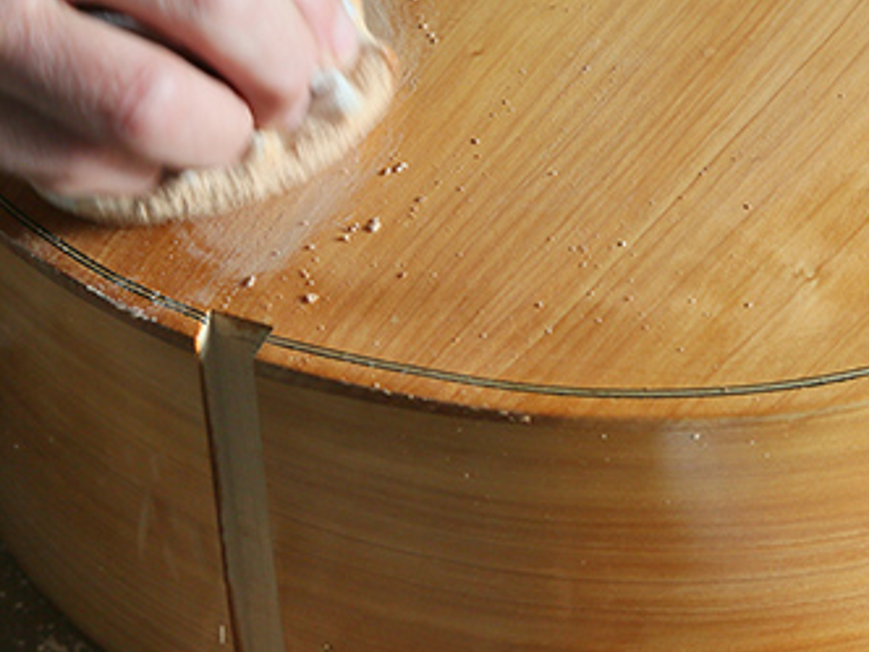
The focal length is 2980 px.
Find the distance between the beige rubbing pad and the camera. 25.8 inches
